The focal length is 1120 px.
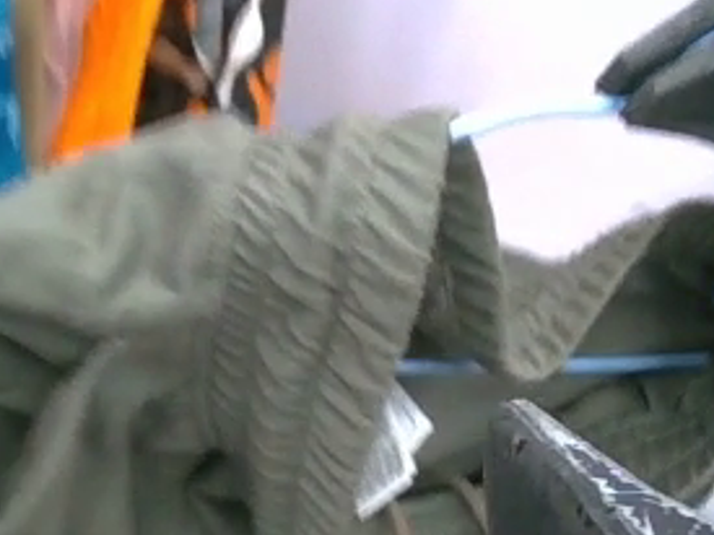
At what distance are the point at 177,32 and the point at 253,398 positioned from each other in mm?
342

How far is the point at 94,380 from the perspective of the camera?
247 mm

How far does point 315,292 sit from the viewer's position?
9.85 inches

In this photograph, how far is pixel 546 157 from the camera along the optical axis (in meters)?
0.96

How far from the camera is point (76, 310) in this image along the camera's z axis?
0.768ft

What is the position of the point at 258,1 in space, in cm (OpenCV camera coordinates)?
(-5.0, -13.2, 55.0)

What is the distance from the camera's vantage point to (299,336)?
25.3cm

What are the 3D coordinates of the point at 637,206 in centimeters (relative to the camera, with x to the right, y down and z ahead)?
(23.0, -5.1, 93.9)

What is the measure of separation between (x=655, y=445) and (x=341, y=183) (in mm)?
200

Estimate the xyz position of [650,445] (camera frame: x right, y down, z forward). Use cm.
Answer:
(10.2, 6.2, 40.0)

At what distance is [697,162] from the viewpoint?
901 millimetres

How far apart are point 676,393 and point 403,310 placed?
0.19m

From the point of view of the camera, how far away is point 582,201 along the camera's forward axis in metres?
0.96

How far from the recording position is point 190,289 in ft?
0.81

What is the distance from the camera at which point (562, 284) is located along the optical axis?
35.8 cm

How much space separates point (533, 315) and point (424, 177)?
0.11 metres
